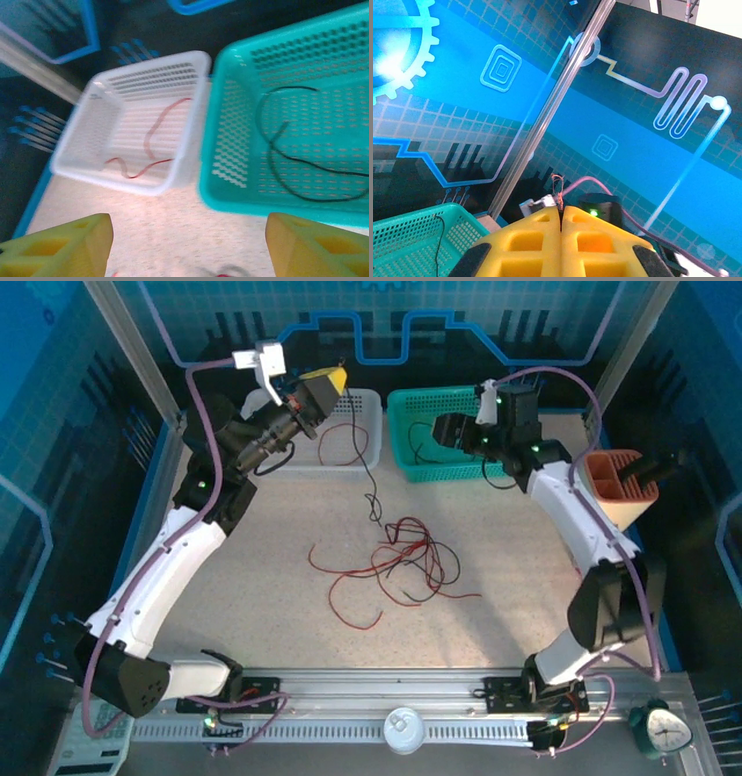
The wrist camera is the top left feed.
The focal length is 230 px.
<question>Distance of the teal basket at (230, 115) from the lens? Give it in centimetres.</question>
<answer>Its depth is about 34.8 cm.</answer>
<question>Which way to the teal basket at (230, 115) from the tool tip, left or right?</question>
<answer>Going by the photo, right.</answer>
